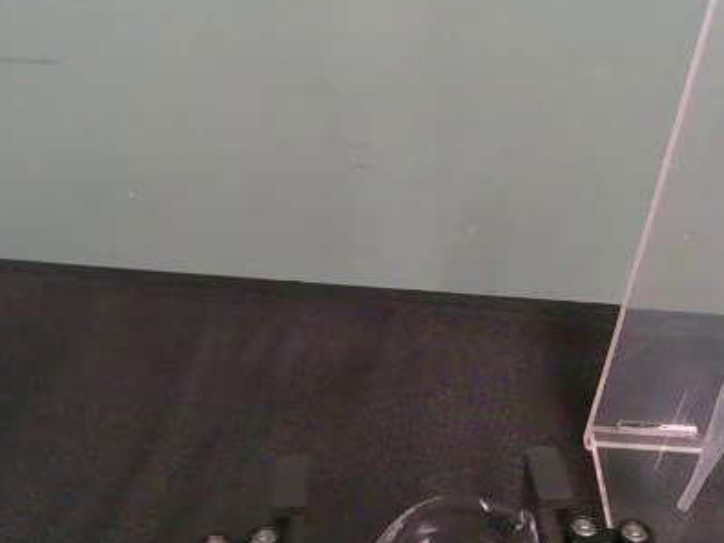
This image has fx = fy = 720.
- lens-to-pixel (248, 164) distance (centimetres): 57.9
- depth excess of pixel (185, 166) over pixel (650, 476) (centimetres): 36.1
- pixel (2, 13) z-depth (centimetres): 52.3
